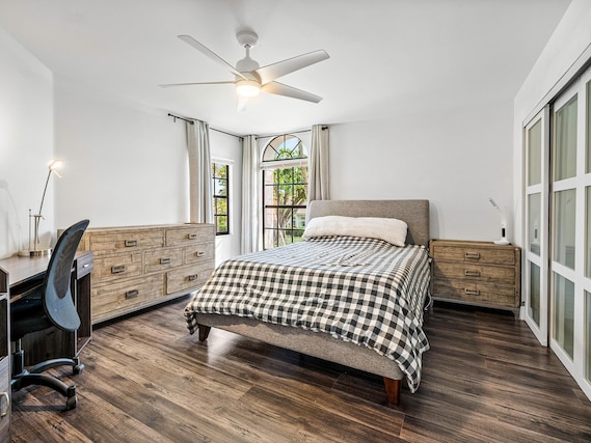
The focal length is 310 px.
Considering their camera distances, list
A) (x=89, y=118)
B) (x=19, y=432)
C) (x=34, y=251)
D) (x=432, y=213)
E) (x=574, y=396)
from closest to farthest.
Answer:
(x=19, y=432)
(x=574, y=396)
(x=34, y=251)
(x=89, y=118)
(x=432, y=213)

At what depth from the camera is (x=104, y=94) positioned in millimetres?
3372

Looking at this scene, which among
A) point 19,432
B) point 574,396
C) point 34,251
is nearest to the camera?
point 19,432

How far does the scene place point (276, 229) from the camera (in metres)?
5.52

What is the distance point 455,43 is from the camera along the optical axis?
94.7 inches

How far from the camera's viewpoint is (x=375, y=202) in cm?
428

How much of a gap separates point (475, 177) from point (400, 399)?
302cm

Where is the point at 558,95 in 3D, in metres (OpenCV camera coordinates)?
(1.94, -0.93, 2.42)

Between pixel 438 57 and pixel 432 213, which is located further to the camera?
pixel 432 213

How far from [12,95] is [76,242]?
56.2 inches

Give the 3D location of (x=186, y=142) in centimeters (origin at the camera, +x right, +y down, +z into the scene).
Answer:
(-156, -112, 439)

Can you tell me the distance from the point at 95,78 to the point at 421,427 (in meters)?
3.80

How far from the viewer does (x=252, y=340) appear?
8.93 feet

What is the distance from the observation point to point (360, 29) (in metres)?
2.19

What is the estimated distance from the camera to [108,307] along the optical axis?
2.96m

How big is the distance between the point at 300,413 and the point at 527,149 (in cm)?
327

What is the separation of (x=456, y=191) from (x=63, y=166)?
175 inches

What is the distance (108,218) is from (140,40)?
201 cm

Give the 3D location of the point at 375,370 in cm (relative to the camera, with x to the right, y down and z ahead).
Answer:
(47, 88, 188)

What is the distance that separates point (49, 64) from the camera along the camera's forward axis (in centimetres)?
266

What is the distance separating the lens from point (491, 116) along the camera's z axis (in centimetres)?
383

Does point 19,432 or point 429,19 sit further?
point 429,19

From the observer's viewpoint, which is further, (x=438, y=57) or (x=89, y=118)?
(x=89, y=118)
